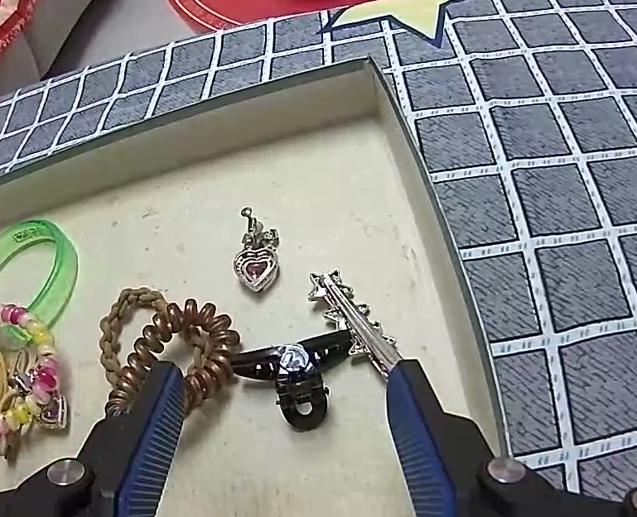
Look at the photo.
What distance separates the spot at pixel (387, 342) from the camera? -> Approximately 0.182 metres.
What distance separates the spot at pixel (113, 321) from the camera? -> Approximately 0.206 metres.
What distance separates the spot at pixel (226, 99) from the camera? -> Approximately 0.237 metres.
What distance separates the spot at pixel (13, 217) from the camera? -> Approximately 0.269 metres.
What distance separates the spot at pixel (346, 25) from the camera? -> Approximately 0.313 metres.
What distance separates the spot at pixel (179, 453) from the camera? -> Approximately 0.175 metres.
